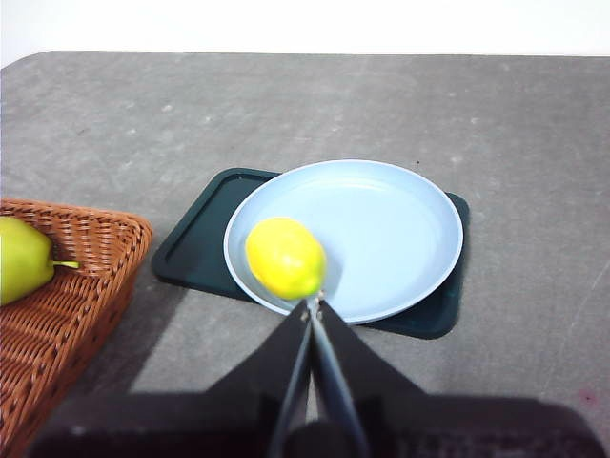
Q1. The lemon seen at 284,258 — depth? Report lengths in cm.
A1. 30.6cm

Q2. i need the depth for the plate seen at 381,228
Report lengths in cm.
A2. 38.7cm

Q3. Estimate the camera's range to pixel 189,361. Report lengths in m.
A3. 0.322m

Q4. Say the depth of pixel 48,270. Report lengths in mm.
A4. 363mm

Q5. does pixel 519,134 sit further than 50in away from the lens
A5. No

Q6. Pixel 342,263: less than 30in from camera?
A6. Yes

